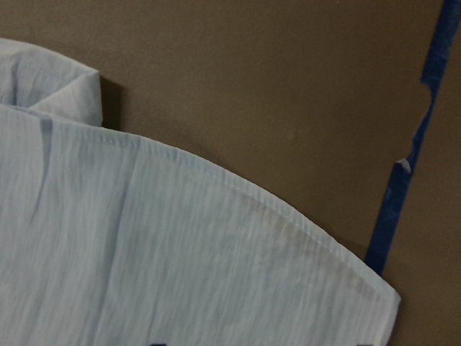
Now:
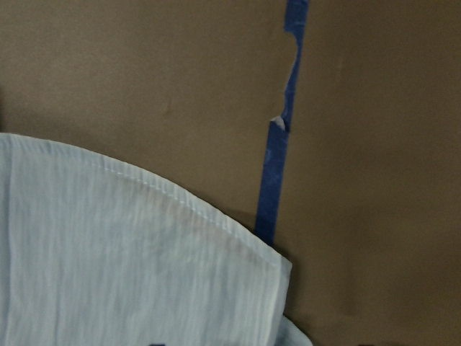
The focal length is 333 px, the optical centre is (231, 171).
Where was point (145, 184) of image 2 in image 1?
[262, 202]
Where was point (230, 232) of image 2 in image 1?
[343, 260]
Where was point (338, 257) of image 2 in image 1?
[443, 299]
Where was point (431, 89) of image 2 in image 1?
out of view
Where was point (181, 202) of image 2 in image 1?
[297, 224]
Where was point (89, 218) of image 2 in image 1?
[201, 226]
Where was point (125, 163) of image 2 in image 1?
[245, 180]
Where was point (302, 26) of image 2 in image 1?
[438, 80]
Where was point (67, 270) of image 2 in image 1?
[171, 273]
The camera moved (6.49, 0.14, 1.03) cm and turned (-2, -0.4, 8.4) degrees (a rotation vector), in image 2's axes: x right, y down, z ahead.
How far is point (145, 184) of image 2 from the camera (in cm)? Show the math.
In image 1: (262, 202)
Lens distortion: small
Corrected for the turn = (262, 202) rotated by (2, 0.4, -8.4) degrees = (268, 185)
Parallax in x = 268 − 145 = 123 px
Pixels from centre = 268 − 231 = 37 px
Depth = (focal length × move right − pixels from centre × move ahead) / parallax = (333 × 6.49 − 37 × 1.03) / 123 = (2161.17 − 38.11) / 123 = 2123.06 / 123 = 17.3 cm
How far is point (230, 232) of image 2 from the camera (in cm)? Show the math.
In image 1: (343, 260)
Lens distortion: small
Corrected for the turn = (343, 260) rotated by (2, 0.4, -8.4) degrees = (356, 231)
Parallax in x = 356 − 230 = 126 px
Pixels from centre = 356 − 231 = 125 px
Depth = (focal length × move right − pixels from centre × move ahead) / parallax = (333 × 6.49 − 125 × 1.03) / 126 = (2161.17 − 128.75) / 126 = 2032.42 / 126 = 16.1 cm
